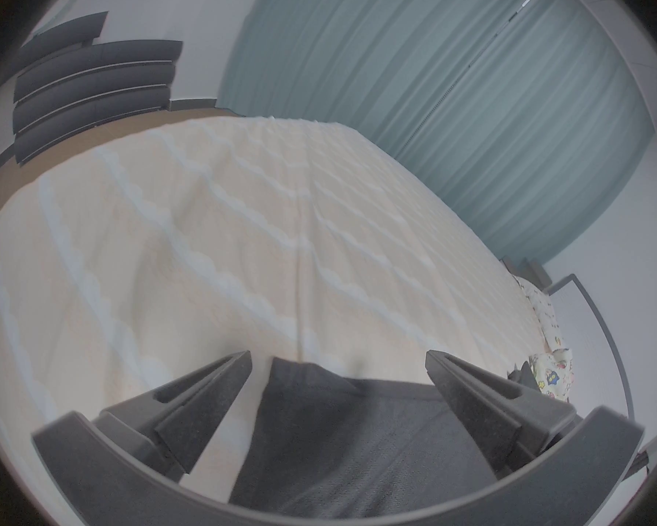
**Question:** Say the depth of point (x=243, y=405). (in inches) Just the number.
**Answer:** 3.5

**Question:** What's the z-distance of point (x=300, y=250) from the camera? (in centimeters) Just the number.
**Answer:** 18.2

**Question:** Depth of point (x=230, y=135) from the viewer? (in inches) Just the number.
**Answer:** 9.8

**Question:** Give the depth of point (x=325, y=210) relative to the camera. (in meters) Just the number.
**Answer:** 0.257

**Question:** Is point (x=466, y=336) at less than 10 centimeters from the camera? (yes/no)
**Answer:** No.

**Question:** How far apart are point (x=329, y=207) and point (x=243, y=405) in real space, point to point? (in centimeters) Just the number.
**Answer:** 24.4

